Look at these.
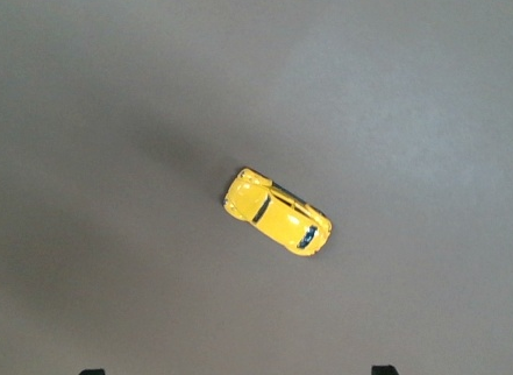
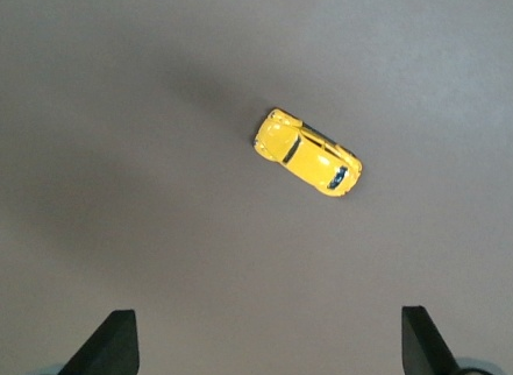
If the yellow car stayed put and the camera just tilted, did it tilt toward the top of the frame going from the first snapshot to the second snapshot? No.
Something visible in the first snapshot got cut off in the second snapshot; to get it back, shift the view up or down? Up.
